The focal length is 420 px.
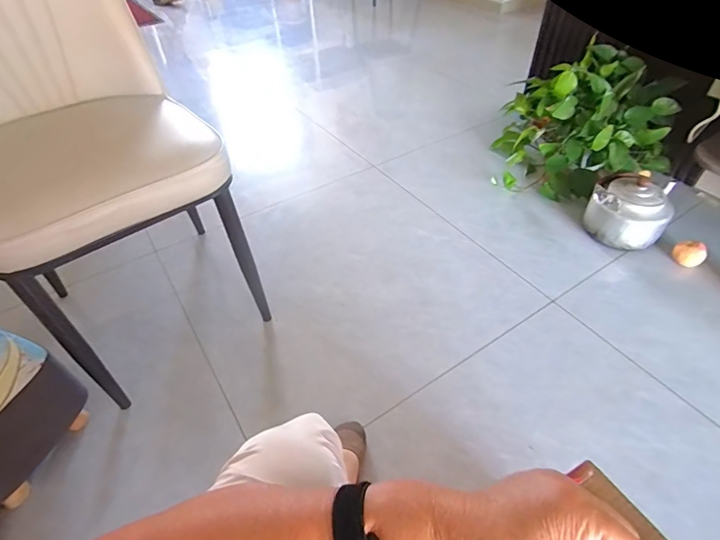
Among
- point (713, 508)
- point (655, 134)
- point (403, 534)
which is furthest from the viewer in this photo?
point (655, 134)

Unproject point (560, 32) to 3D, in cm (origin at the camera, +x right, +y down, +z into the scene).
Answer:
(72.8, -86.2, 152.5)

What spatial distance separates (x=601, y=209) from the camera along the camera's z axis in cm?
115.2

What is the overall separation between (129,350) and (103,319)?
85 millimetres

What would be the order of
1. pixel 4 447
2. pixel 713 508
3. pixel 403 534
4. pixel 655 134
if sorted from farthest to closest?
pixel 655 134
pixel 713 508
pixel 4 447
pixel 403 534

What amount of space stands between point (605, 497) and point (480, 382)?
397mm

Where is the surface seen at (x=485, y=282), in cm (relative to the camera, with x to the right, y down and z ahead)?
(32.7, 3.2, 109.2)

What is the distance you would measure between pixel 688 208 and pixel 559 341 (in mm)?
896

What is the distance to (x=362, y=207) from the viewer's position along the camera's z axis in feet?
4.621

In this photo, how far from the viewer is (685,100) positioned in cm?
132.8

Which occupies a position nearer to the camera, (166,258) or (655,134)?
(166,258)

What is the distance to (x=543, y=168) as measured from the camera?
1.379m

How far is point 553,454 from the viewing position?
2.668 feet

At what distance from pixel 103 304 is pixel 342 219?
0.716 meters

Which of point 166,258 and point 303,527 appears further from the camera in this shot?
point 166,258

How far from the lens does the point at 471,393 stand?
928mm

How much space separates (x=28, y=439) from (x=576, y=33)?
1893 millimetres

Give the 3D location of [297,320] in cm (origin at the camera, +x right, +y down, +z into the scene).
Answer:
(-15.7, 12.7, 104.8)

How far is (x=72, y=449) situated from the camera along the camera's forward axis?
83.4 cm

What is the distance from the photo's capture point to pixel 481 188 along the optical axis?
1.407 m

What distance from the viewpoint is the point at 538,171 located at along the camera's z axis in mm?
1399

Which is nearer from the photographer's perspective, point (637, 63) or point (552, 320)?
point (552, 320)

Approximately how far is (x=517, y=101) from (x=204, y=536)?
1624 millimetres
